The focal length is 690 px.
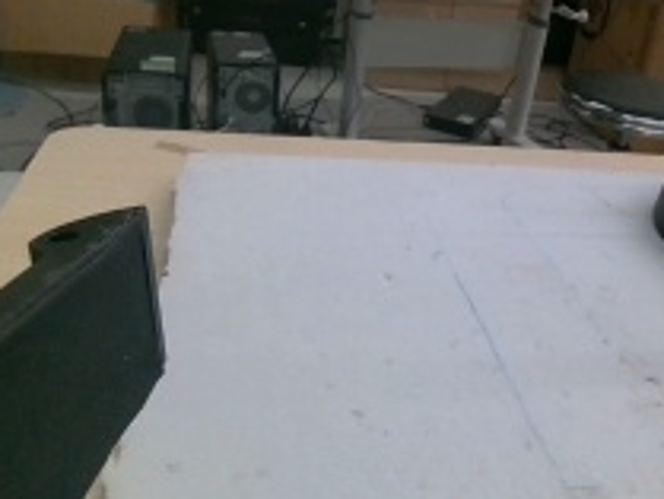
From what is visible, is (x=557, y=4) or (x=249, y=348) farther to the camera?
(x=557, y=4)

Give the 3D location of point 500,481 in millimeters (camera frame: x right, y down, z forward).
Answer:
(55, 76, 226)

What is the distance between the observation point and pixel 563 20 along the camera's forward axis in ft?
8.926

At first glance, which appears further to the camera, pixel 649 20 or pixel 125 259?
pixel 649 20

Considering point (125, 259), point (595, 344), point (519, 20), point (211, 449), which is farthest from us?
point (519, 20)

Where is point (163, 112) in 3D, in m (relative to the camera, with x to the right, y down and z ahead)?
(-0.363, -0.301, 1.546)

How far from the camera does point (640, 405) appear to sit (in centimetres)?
26.0

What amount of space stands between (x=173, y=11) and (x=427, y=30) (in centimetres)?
96.5

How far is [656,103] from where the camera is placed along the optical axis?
134.7 cm

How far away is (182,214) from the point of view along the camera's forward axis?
36.8 centimetres

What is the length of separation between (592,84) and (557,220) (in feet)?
3.862

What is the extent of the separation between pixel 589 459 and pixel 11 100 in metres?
2.412

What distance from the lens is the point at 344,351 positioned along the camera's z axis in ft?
0.915

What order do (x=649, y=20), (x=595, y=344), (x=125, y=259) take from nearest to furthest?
(x=125, y=259), (x=595, y=344), (x=649, y=20)

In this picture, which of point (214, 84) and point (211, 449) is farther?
point (214, 84)

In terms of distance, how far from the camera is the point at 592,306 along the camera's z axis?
1.039 ft

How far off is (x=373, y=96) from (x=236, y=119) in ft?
3.387

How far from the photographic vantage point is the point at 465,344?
287mm

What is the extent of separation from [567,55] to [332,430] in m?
2.862

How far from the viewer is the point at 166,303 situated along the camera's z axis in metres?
0.300

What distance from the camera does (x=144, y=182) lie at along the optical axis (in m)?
0.432

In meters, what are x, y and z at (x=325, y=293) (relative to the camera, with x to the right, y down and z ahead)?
(-0.002, 0.019, 0.313)

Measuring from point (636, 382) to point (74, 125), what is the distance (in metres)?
2.149
